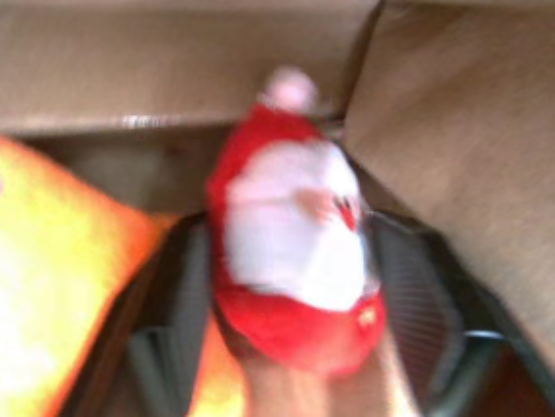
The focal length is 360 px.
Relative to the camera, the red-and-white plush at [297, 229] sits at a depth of 92 mm.
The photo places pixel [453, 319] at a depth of 65 mm.
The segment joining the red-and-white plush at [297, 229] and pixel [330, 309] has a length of 22 mm.
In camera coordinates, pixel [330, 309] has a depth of 91 mm.
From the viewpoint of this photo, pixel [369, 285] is 97 mm away.
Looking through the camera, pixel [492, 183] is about 78 mm away.
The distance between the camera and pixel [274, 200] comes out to 97 mm.
